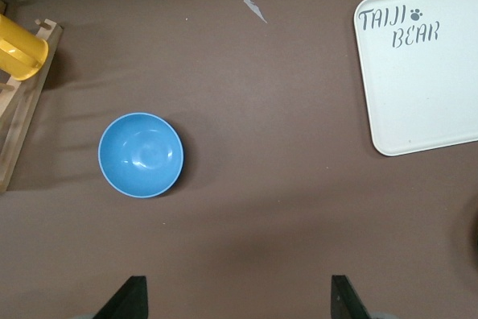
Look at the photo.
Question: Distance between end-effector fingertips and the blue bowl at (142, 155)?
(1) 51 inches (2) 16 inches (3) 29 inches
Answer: 2

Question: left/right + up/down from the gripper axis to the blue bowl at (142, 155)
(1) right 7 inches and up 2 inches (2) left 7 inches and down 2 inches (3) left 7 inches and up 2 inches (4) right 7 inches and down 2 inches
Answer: 3

